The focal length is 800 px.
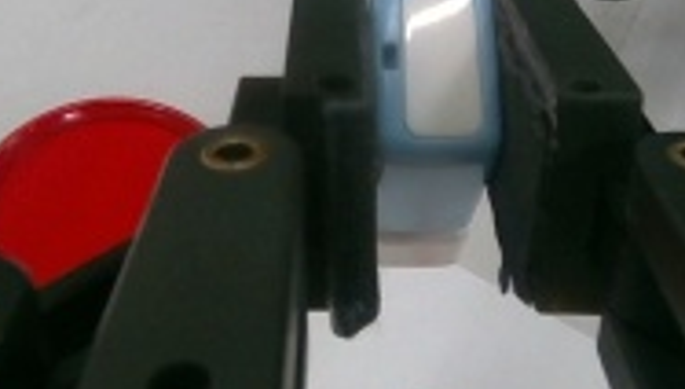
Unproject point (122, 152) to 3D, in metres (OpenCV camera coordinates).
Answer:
(-0.066, -0.013, 0.241)

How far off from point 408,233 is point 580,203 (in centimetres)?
3.5

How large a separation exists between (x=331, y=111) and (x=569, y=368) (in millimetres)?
176

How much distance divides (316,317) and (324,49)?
15.0cm

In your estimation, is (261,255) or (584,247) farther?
(584,247)

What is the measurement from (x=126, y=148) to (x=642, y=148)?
0.19 meters

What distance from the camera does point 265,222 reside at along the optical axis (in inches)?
2.76

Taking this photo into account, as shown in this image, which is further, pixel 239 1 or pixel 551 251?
pixel 239 1

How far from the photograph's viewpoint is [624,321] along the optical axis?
85 mm

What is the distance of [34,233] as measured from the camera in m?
0.22

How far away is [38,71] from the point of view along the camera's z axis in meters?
0.27

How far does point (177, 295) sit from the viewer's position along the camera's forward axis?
0.204ft

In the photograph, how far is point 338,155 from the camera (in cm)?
8.5

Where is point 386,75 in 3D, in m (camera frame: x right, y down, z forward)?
(0.006, -0.015, 0.101)

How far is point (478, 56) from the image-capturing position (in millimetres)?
102

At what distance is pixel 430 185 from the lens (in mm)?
105

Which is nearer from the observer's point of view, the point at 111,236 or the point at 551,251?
the point at 551,251
